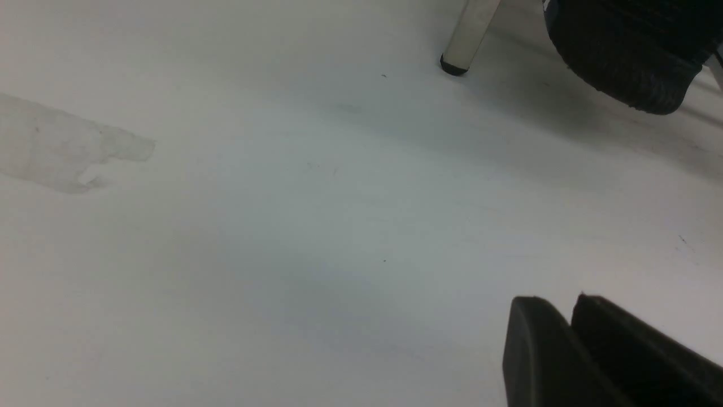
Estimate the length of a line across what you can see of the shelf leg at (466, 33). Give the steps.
True size ~ 2.2 cm
Edges: (454, 28), (482, 40)
Apparent size = sqrt((482 - 454)**2 + (40 - 28)**2) = 30 px
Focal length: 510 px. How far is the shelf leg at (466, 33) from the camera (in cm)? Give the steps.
Depth = focal length * true size / apparent size = 510 * 2.2 / 30 = 37.4 cm
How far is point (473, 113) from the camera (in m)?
0.370
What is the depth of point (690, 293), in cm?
31.5
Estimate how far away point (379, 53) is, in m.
0.383
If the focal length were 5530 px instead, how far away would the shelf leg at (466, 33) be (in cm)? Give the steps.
Depth = focal length * true size / apparent size = 5530 * 2.2 / 30 = 405.5 cm
